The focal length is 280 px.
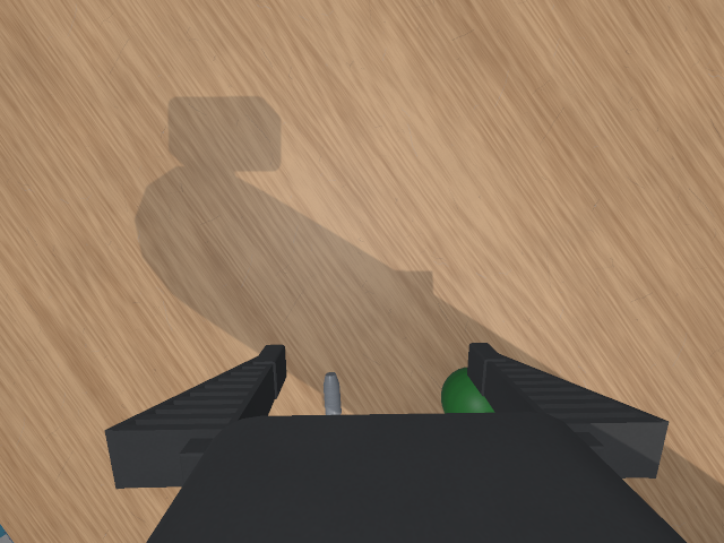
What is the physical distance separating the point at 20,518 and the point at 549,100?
18.81 inches

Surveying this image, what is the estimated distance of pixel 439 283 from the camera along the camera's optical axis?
191 mm

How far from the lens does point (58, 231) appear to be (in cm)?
19.9

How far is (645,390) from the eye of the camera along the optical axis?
18.8 centimetres

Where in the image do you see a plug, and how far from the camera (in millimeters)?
[332, 395], 185 millimeters

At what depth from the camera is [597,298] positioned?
7.36 inches

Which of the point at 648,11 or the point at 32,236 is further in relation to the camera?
the point at 32,236

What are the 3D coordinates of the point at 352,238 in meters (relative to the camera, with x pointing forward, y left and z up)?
(0.192, 0.007, 0.023)

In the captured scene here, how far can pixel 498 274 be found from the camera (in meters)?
0.19

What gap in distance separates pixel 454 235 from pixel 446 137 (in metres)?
0.07

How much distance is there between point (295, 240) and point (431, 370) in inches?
5.07

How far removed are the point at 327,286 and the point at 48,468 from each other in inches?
9.73

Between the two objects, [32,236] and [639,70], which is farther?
[32,236]

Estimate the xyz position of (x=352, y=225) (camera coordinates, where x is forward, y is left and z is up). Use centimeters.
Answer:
(19.1, 0.7, 3.1)

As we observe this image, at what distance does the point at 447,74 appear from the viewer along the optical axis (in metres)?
0.18

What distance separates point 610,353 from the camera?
0.617 ft

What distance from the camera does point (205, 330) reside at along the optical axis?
0.20 meters
